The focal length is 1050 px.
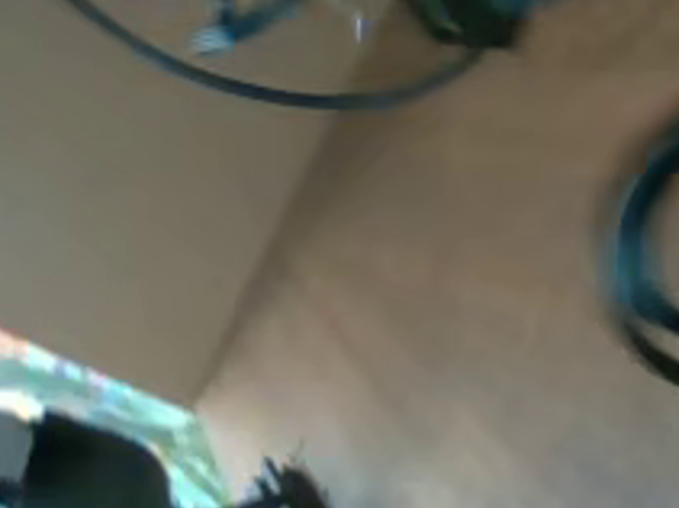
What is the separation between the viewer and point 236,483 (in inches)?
29.44

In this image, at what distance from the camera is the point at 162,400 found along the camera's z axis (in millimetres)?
990

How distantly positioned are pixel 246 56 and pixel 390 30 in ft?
0.462

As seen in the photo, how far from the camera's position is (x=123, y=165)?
0.948 meters

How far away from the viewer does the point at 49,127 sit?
3.036ft

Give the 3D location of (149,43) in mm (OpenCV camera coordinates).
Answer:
(-171, -190, 936)

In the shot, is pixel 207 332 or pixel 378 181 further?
pixel 207 332

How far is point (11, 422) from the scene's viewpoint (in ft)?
1.351

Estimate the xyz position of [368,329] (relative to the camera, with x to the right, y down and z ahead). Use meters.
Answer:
(0.017, 0.046, 0.637)

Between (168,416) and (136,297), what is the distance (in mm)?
124

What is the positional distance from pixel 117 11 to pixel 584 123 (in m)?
0.557

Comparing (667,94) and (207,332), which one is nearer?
(667,94)

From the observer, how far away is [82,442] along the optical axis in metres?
0.421

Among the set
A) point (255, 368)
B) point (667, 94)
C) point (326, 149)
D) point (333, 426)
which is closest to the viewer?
point (667, 94)

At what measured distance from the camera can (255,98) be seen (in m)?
0.971

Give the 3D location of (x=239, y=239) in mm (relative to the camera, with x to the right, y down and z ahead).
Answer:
(-95, -14, 986)

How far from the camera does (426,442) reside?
496 mm

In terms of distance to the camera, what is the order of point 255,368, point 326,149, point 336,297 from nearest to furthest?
1. point 336,297
2. point 255,368
3. point 326,149

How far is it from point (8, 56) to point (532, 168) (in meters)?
0.564

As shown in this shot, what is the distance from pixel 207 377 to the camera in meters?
0.977

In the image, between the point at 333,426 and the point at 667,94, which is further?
the point at 333,426

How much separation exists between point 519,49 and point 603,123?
14.7 cm

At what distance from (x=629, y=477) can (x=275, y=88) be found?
0.686 m
